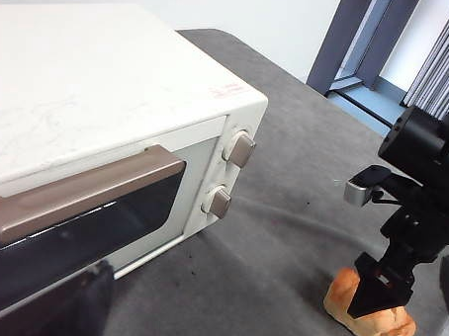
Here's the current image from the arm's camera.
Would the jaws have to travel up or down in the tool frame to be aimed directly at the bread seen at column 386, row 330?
down
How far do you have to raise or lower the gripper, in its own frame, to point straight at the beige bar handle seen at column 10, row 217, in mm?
down 40
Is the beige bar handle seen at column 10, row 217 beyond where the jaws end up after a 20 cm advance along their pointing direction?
no
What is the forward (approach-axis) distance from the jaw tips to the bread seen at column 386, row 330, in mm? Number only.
297
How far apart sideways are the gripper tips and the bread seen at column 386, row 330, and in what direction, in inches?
right 4.6
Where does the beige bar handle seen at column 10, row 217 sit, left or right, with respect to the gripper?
left
